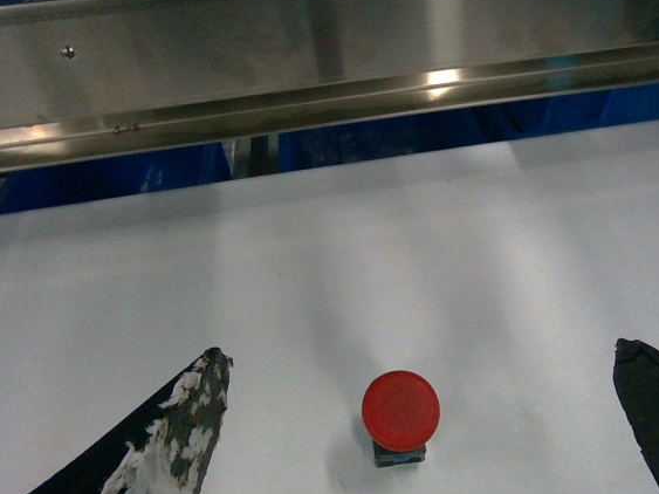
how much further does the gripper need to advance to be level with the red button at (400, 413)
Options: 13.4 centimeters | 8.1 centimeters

8.1 centimeters

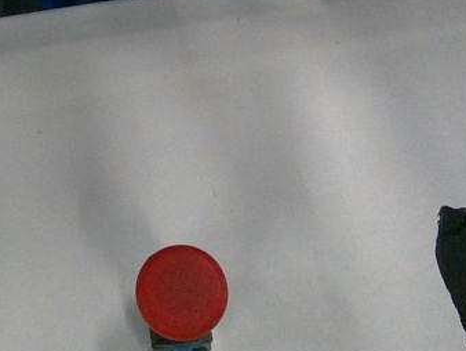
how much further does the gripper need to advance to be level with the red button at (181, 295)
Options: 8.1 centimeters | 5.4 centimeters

8.1 centimeters

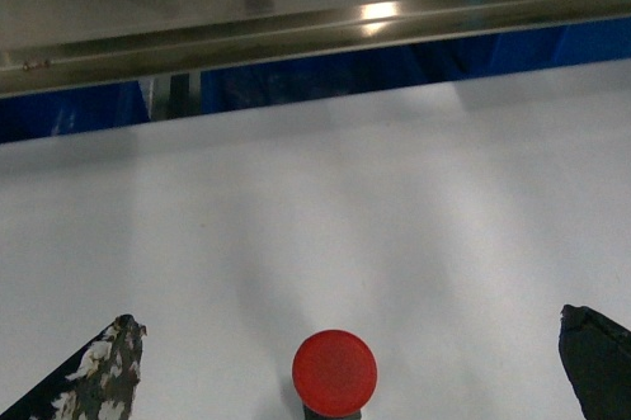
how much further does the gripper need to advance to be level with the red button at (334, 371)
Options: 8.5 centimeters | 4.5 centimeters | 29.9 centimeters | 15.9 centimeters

8.5 centimeters

